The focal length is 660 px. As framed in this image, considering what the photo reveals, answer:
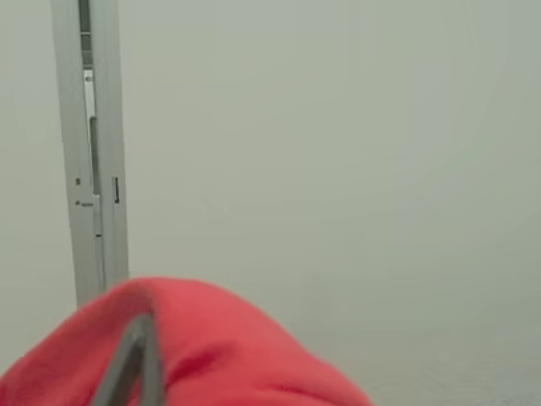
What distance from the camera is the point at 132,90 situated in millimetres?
863

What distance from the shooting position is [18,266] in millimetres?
842

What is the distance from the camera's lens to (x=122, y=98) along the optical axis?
2.820ft

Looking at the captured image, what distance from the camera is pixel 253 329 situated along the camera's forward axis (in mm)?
99

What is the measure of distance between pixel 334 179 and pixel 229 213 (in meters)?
0.164

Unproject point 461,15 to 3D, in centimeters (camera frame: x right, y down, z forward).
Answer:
(26.4, -26.2, 102.1)

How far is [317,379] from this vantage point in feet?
0.293

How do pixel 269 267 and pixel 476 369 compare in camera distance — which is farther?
pixel 269 267

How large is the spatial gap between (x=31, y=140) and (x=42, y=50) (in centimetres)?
11.4

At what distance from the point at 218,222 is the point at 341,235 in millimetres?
194

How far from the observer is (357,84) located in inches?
38.56

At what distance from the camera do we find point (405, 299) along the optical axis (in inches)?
42.30

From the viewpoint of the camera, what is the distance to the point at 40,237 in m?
0.847

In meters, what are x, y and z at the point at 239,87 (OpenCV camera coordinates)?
(-0.044, -0.155, 0.916)

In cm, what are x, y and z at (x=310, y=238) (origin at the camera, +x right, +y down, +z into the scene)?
(5.7, 5.4, 99.5)

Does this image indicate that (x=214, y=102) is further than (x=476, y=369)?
Yes

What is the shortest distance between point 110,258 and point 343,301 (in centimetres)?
37.1

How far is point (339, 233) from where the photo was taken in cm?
101.0

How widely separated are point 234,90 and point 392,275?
383mm

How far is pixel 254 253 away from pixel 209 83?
0.249 m
